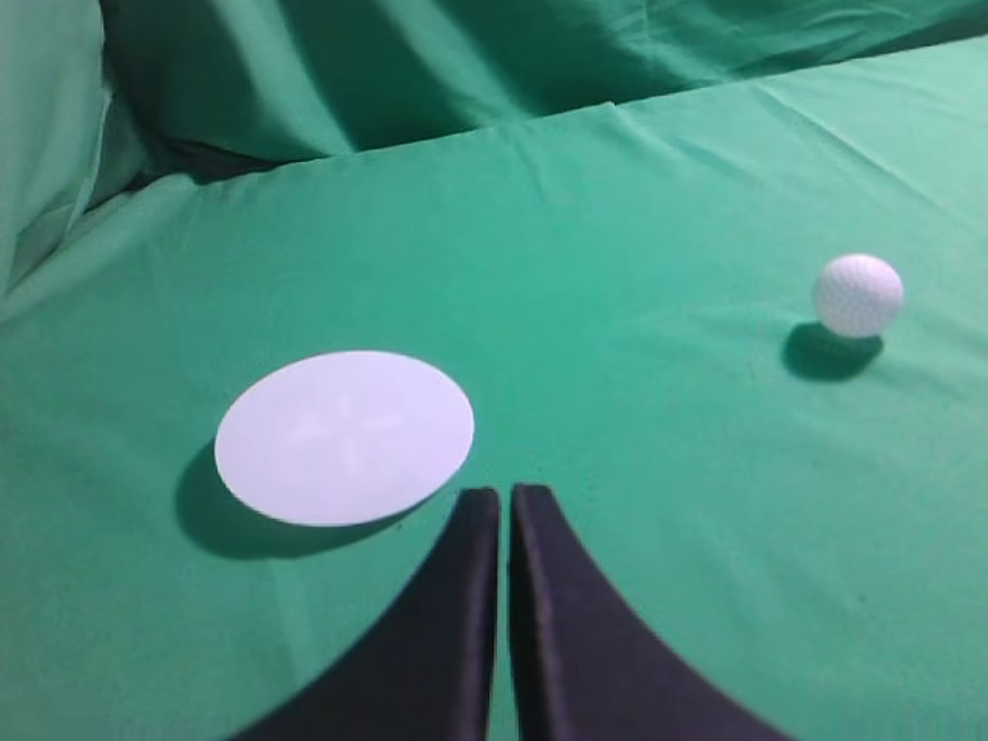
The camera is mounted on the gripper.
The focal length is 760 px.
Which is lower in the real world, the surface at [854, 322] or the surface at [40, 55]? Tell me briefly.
It's the surface at [854, 322].
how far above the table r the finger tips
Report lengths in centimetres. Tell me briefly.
The tips are 13.9 centimeters up.
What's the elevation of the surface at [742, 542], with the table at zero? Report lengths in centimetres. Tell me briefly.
It's 0.0 centimeters up.
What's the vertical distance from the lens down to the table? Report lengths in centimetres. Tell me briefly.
The camera is at 23.3 centimeters.
